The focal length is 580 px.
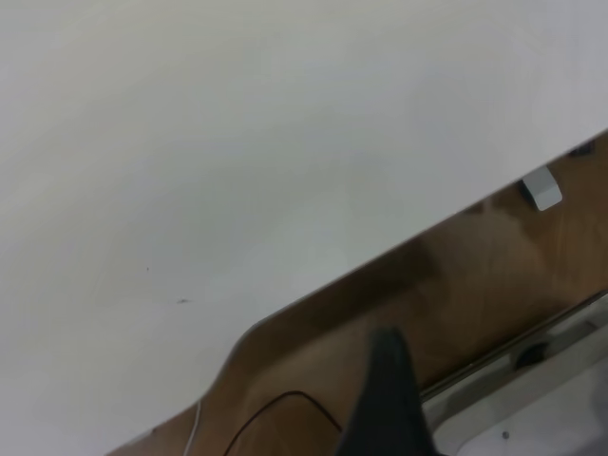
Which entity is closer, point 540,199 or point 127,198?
point 127,198

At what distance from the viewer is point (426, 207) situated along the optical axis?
34.1cm

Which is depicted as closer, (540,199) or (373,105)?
(373,105)

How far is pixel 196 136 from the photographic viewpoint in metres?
0.360

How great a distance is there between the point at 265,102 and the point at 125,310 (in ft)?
0.497

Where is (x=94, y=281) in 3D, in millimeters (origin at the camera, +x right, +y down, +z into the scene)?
(-124, 27, 336)

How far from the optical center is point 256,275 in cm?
33.2

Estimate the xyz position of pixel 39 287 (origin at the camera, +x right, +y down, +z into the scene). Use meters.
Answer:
(-0.155, 0.031, 0.336)

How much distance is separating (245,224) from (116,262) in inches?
3.05

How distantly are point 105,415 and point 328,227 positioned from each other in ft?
0.521

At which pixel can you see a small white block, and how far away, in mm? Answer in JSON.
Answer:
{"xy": [543, 188], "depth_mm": 1212}

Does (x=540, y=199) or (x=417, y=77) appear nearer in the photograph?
(x=417, y=77)

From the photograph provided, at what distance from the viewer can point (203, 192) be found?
13.73 inches

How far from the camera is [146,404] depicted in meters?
0.315

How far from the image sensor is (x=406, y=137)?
0.356 metres

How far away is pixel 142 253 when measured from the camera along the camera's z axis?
0.340 metres

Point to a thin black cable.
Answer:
[294,392]

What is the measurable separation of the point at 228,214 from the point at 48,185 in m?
0.110

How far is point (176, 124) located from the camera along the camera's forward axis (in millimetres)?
363
